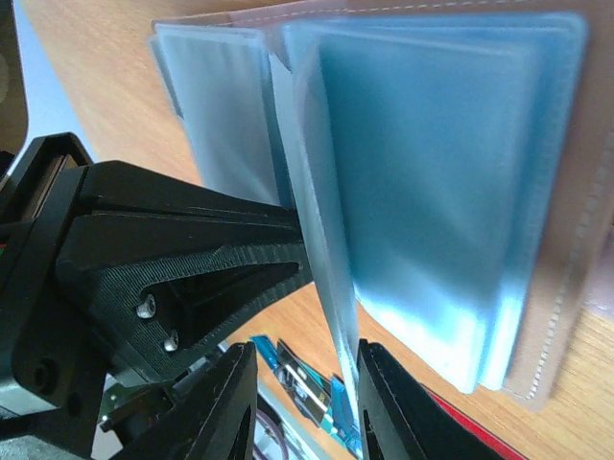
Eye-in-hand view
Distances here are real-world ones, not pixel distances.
From point (216, 401) to point (399, 280) it is 58 mm.
The range from the camera to point (493, 53) is 60 mm.
As the crow flies, point (493, 53) to point (270, 149) is 69 mm.
The distance of point (460, 264) from point (527, 353) is about 36 mm.
